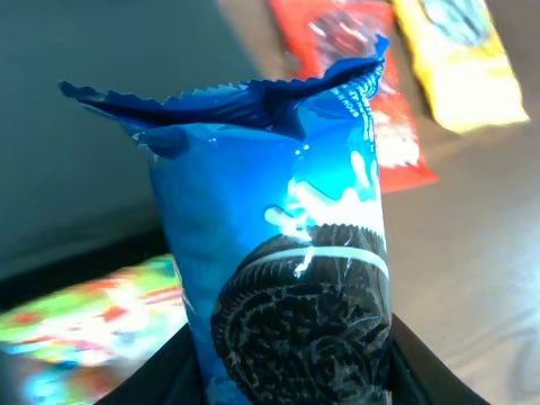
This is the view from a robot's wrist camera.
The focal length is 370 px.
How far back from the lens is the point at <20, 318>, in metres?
0.191 m
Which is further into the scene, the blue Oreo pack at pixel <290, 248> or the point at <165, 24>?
The point at <165, 24>
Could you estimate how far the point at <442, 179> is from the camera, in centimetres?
32.0 cm
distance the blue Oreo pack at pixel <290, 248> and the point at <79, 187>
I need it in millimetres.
220 mm
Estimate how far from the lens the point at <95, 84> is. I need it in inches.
9.9 in
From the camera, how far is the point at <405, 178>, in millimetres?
294 mm
